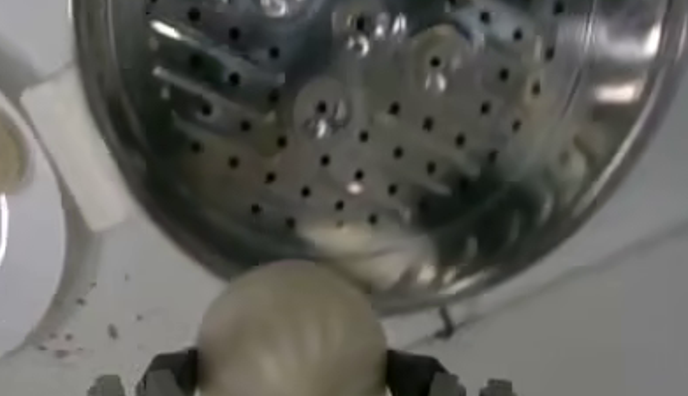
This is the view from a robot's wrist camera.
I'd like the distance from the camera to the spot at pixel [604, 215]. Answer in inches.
~21.8 in
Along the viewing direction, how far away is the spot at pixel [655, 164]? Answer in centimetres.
~54.5 cm
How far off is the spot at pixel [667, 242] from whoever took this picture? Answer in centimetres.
~57.7 cm
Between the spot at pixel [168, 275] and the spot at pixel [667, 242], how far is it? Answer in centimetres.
~46.4 cm
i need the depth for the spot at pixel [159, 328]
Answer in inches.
~20.4 in
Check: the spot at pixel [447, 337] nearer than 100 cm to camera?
yes
